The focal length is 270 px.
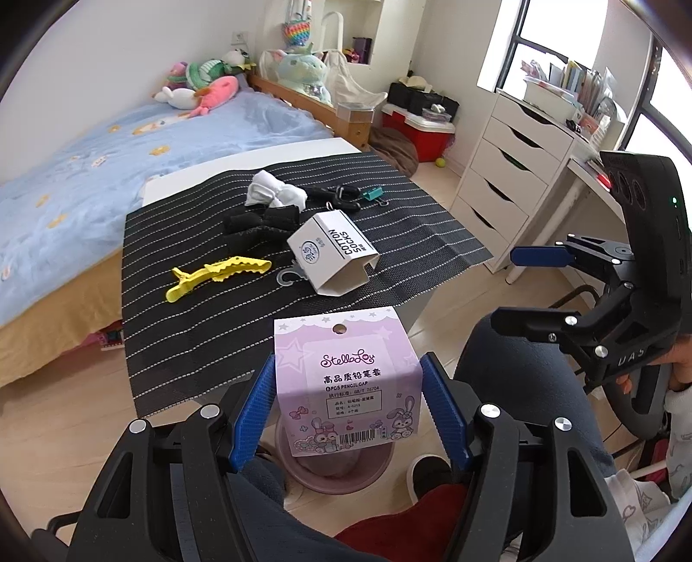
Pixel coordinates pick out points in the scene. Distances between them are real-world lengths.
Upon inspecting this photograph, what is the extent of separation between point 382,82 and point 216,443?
1.89m

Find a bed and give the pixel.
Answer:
(108, 151)

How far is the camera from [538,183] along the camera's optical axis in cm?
69.0

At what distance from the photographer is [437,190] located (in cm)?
137.3

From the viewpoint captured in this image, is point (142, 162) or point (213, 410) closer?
point (213, 410)

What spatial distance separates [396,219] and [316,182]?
0.13 meters

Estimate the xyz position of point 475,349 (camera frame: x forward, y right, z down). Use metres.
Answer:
(0.300, 0.157, 0.070)

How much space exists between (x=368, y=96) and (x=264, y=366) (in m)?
1.43

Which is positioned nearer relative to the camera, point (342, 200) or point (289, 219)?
point (289, 219)

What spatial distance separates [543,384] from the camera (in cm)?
21.2

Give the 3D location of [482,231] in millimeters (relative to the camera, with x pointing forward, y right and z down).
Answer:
(1007, 565, -262)

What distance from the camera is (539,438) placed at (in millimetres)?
61

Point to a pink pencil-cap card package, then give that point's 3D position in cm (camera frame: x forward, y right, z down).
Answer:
(348,381), at (10.5, 0.0, 3.6)

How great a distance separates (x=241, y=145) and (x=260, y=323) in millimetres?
473

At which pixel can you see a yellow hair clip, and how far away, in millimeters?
(216, 277), 229 millimeters

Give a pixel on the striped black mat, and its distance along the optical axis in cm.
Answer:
(195, 329), 20.1 cm

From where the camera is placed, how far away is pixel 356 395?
106mm

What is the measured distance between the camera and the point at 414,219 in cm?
33.1

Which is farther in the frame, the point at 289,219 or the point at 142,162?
the point at 142,162

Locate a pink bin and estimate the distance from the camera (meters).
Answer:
[342, 471], 0.496 meters

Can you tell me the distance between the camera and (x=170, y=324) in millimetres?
199

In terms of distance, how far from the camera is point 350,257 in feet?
0.69
